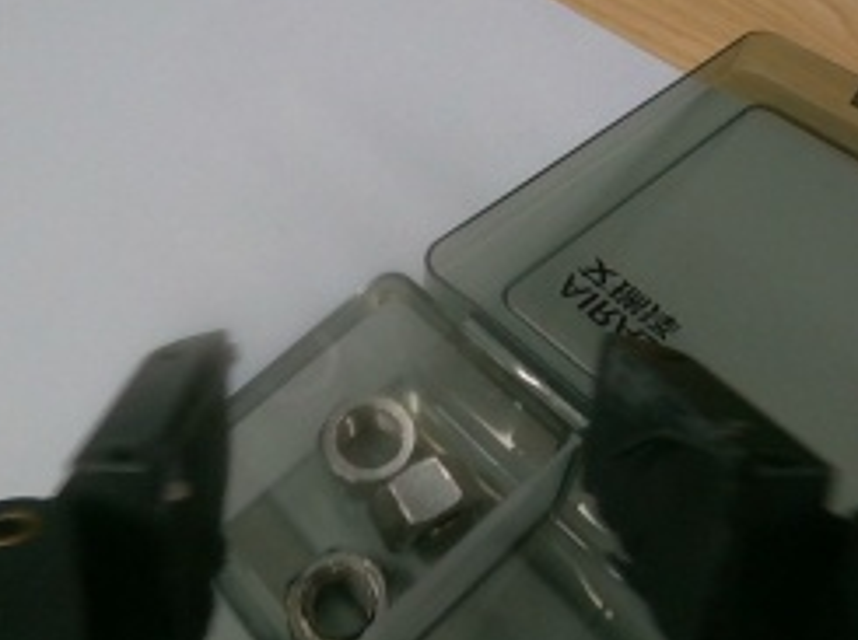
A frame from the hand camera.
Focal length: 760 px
What's the depth of the steel nut seen at (x=414, y=505) in this frame? No need to be exact.
=> 0.17 meters
Is the steel nut seen at (x=414, y=505) more than 0.03 meters in width? True or false?
=> false
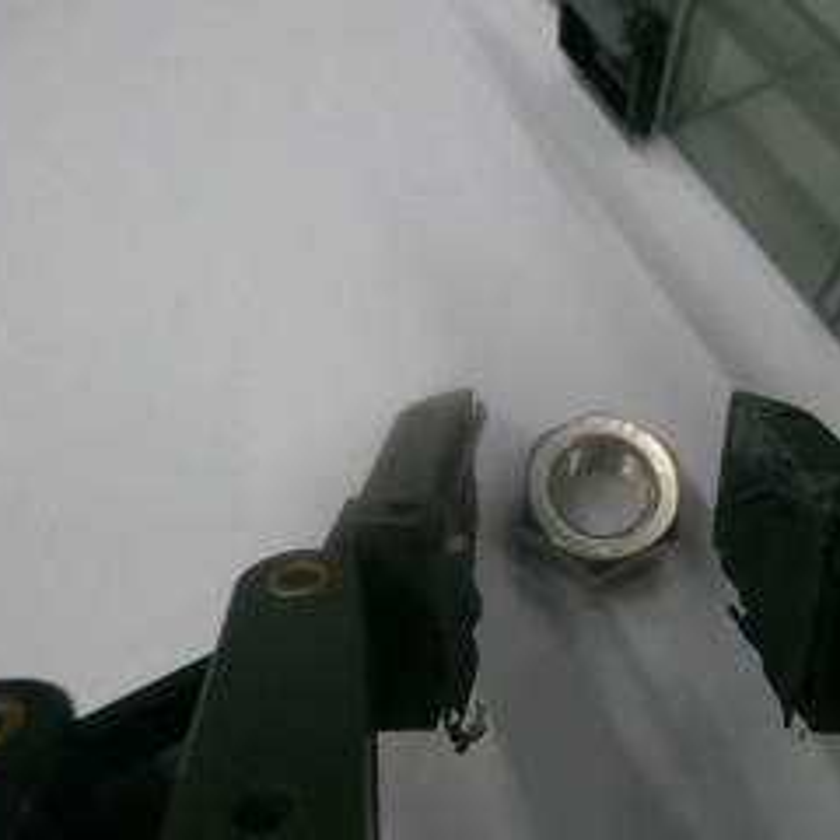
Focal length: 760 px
What's the depth of the nut seen at (x=600, y=498) in this frame? No need to be exact.
=> 0.11 meters
Is the nut seen at (x=600, y=498) more than 0.04 meters in width? True or false?
=> false
